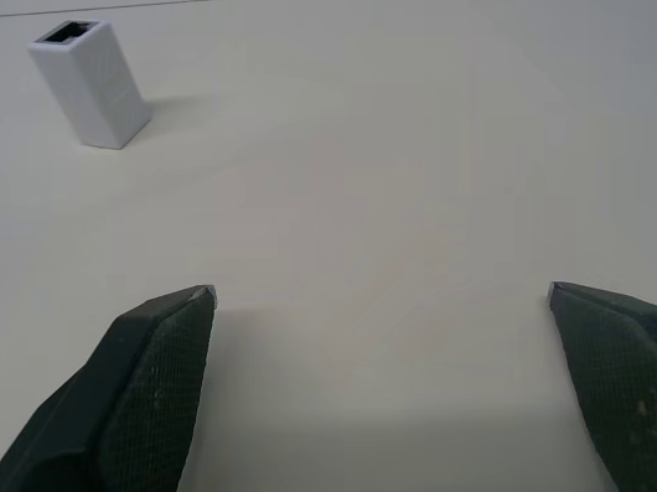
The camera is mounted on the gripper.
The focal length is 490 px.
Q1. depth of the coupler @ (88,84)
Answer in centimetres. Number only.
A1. 14.0

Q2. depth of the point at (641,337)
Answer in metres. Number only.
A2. 0.067

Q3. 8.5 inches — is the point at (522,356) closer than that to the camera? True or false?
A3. True.

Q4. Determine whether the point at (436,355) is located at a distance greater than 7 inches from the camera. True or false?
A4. False.

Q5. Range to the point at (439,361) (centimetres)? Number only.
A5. 9.7

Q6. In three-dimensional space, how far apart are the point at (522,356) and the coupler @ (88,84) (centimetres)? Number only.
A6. 13.4

